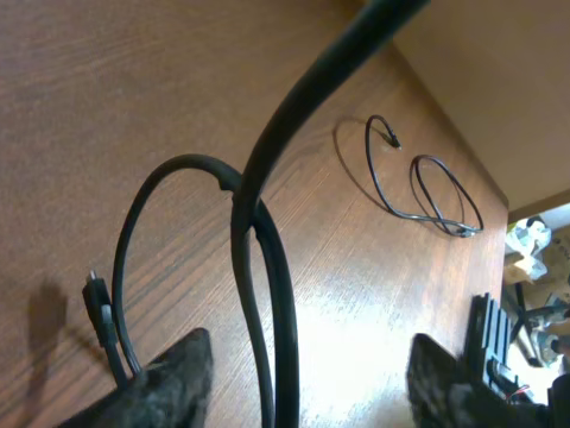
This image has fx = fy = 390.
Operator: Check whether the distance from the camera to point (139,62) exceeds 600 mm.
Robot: no
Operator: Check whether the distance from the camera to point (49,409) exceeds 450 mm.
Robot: no
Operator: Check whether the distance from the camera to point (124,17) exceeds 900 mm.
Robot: no
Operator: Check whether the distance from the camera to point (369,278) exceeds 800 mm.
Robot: no
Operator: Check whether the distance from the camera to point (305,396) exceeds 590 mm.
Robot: no
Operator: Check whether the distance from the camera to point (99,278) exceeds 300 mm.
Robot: no
